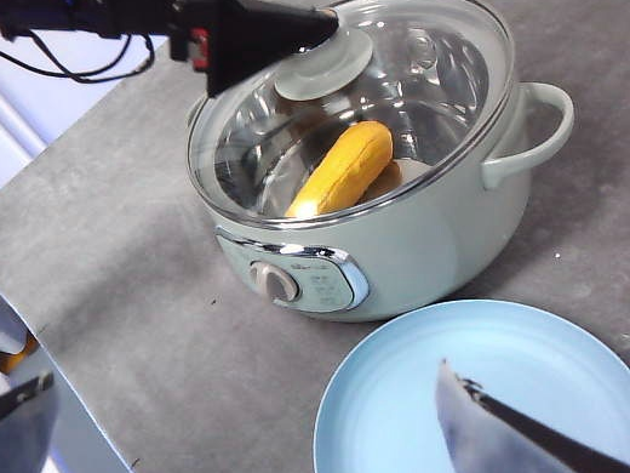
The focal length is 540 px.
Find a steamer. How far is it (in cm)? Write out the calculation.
Pixel: (436, 235)
Edge pixels: (231, 263), (514, 61)
Size in pixels = sqrt((514 - 231)**2 + (263 - 61)**2) = 348 px
Physical size ~ 22.7 cm
Distance from the camera = focal length * physical size / size in pixels = 540 * 22.7 / 348 = 35.2 cm
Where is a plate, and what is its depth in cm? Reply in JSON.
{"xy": [394, 426], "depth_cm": 37.6}
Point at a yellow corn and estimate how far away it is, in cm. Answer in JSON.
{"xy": [345, 166], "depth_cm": 43.3}
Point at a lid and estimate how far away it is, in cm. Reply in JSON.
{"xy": [424, 66], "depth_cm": 44.5}
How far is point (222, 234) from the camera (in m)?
0.400
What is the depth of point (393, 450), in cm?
36.7
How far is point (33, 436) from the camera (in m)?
0.096
